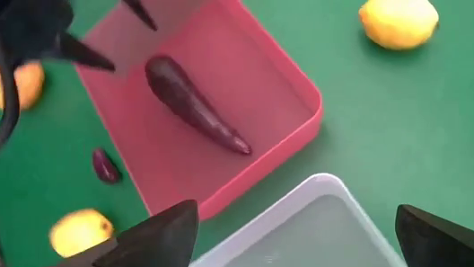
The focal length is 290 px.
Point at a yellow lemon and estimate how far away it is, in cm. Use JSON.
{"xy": [83, 229], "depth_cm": 30.8}
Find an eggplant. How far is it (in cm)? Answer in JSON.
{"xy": [173, 88], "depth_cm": 31.8}
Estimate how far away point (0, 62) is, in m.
0.204
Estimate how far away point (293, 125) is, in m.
0.310
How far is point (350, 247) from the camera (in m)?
0.271
